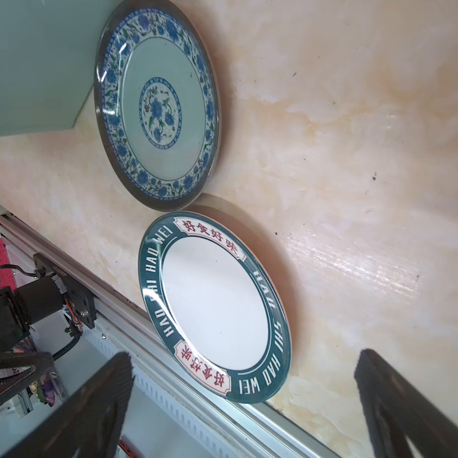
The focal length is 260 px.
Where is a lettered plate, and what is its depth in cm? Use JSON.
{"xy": [210, 296], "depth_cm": 25.0}
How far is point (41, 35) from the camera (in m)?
0.190
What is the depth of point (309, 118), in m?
0.158
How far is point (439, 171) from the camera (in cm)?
13.0
